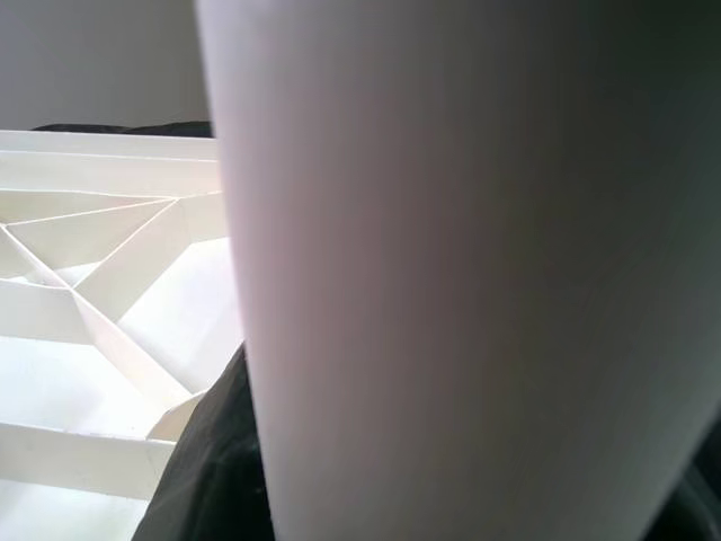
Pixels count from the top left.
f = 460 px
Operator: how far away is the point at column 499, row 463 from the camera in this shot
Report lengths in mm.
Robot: About 57 millimeters.
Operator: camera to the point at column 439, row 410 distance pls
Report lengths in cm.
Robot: About 5.4 centimeters.
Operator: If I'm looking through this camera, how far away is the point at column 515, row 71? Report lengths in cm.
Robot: About 4.1 centimeters.
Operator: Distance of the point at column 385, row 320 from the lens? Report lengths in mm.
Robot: About 52 millimeters.
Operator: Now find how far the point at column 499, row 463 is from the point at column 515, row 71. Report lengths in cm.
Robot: About 4.6 centimeters.
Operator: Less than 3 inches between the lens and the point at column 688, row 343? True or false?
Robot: True.
